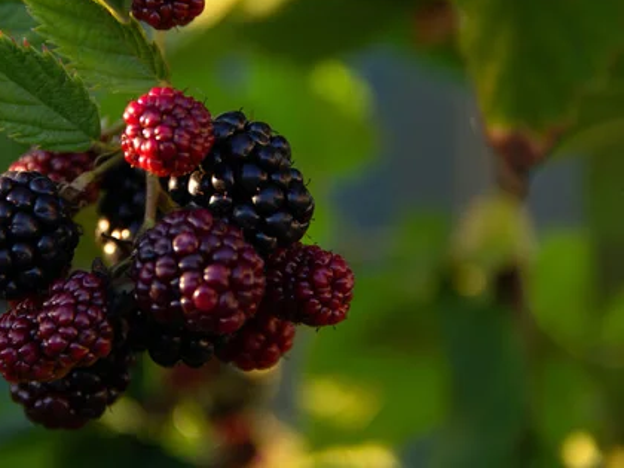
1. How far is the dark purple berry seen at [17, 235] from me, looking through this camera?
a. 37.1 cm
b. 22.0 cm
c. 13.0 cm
b
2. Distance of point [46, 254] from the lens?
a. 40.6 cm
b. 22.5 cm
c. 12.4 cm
b
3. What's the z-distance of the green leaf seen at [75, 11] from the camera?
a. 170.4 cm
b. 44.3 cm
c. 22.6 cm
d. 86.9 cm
c
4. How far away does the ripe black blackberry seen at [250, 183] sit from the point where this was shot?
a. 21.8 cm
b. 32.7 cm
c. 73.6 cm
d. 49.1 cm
a
